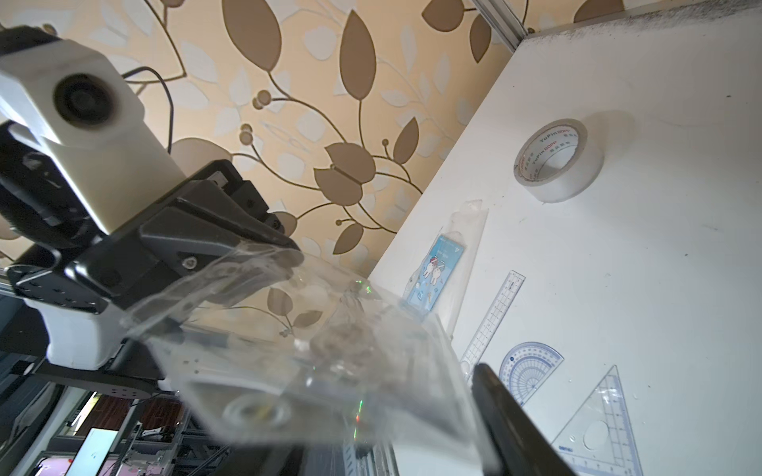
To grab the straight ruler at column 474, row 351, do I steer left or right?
For the straight ruler at column 474, row 351, it's right.

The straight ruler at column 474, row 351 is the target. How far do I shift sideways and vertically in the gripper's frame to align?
It's 123 mm to the right and 225 mm down.

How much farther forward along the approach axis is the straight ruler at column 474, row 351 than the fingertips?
210 mm ahead.

